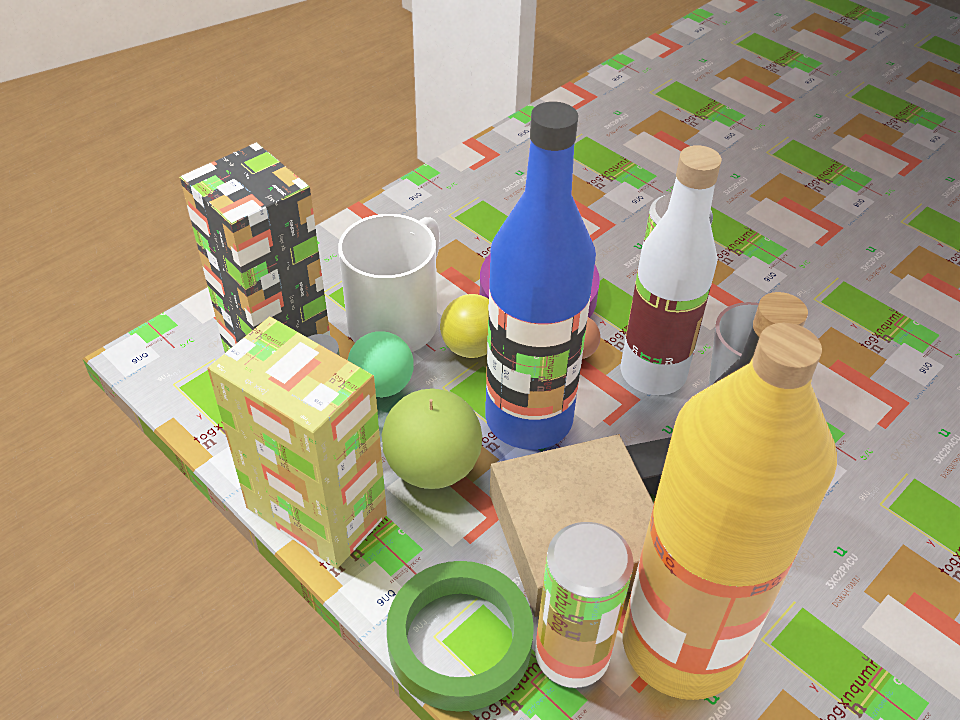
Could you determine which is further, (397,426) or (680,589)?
(397,426)

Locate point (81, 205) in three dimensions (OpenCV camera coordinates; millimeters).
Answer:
(-986, -382, 2453)

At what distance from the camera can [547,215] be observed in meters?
0.669

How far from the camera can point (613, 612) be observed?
615 millimetres

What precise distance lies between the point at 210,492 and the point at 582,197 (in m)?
0.499

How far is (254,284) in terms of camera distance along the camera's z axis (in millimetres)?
765

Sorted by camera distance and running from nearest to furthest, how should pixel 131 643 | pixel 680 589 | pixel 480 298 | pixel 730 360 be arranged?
pixel 680 589
pixel 730 360
pixel 480 298
pixel 131 643

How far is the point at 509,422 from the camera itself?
2.654ft

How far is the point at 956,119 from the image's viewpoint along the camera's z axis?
116.5cm

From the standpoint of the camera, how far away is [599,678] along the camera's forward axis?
68.8 centimetres

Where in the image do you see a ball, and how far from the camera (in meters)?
(384,361), 0.823 meters

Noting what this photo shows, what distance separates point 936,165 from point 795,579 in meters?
0.587

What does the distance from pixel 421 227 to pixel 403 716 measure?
100.6 centimetres

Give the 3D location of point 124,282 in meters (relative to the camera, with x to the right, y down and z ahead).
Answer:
(-0.814, -0.178, 2.270)

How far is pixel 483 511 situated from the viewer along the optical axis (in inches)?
30.91

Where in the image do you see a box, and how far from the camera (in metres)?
[303,438], 0.639 metres

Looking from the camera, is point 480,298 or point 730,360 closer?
point 730,360

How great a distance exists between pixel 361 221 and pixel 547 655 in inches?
16.13

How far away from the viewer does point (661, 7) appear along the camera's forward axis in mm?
3166
